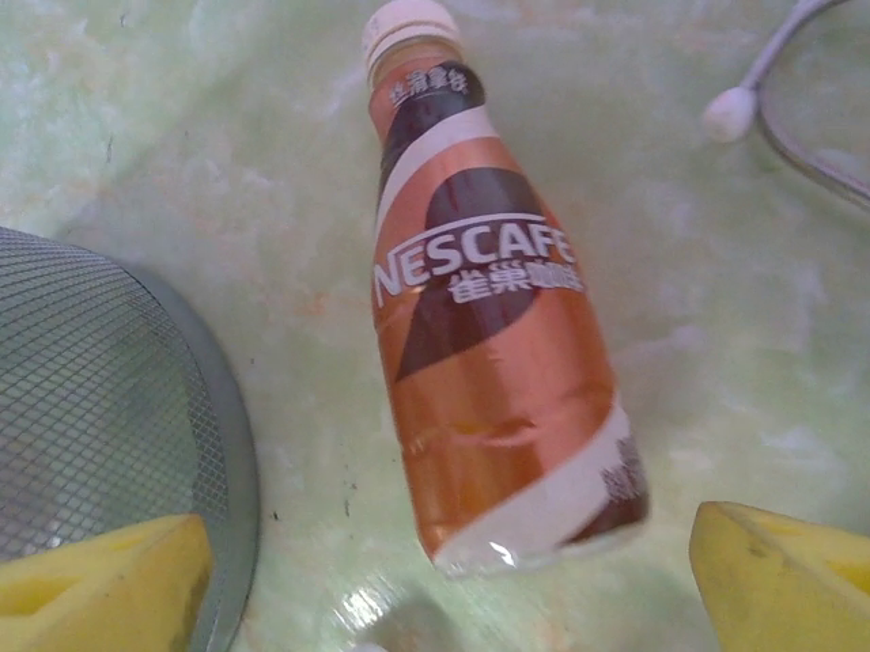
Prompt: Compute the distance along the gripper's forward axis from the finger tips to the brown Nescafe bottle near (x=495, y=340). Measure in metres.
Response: 0.034

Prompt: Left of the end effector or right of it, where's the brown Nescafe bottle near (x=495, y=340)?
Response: right

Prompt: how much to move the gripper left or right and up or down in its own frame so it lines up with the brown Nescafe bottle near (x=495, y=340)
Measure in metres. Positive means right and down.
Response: [0.010, -0.021]

